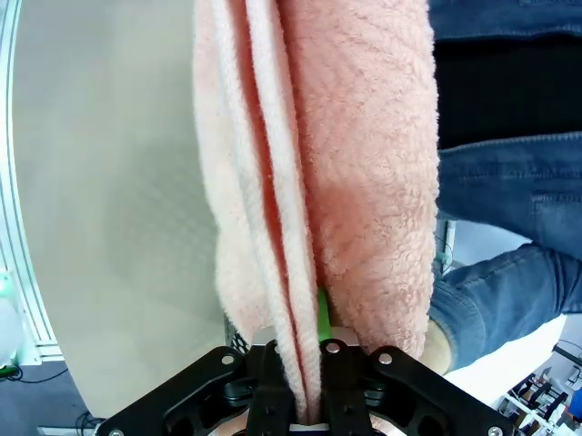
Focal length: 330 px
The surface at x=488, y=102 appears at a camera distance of 31.3 centimeters.
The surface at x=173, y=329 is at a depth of 53.6 centimeters.
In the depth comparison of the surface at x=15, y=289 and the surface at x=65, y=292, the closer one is the surface at x=65, y=292.
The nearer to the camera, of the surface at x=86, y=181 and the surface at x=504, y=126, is the surface at x=504, y=126.
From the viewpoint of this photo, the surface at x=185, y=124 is 47.2 centimeters away.
